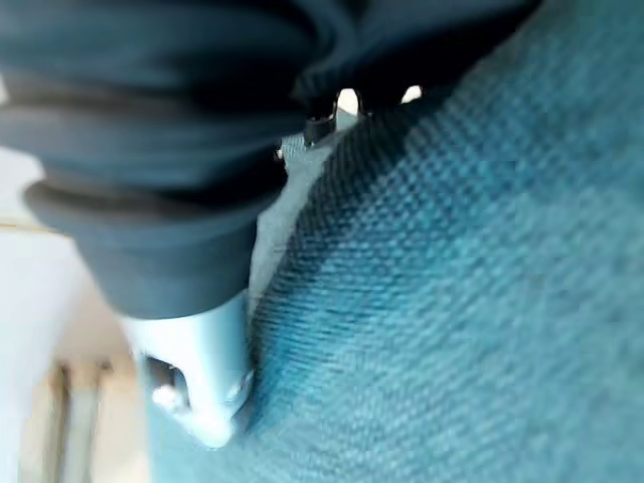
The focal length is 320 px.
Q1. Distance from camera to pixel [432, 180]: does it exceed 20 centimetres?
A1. No.

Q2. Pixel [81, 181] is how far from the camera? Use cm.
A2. About 6.8 centimetres.

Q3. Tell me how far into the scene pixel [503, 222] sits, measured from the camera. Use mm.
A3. About 79 millimetres.

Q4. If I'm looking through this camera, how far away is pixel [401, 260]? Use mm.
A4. About 95 millimetres.

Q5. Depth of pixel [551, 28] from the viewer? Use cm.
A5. About 7.3 centimetres.

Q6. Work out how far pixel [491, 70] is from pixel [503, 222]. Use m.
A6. About 0.036 metres.

